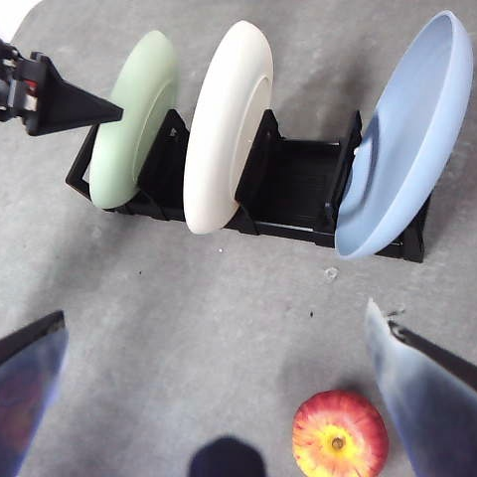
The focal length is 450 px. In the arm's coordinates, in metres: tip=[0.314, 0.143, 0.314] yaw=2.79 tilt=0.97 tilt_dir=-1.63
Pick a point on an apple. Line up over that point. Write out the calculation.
Apple: at (341, 435)
Where the gripper would land: (347, 432)
Error right in the image ≈ -0.005 m
Error up in the image ≈ -0.002 m
Image right, in the arm's axes = (cos(yaw), sin(yaw)) = (cos(2.79), sin(2.79)) = (-0.939, 0.344)
Image up, in the arm's axes = (-sin(yaw), cos(yaw)) = (-0.344, -0.939)
Move = error right * image right + error up * image up = -0.005 * (-0.939, 0.344) + (-0.002) * (-0.344, -0.939) = (0.005, 0.000) m
New position = tip + move = (0.314, 0.143) + (0.005, 0.000) = (0.319, 0.143) m
Distance to move = sqrt(0.005^2 + 0.000^2) = 0.005 m
Already lined up (within 0.02 m)? 0.005 < 0.02, so yes
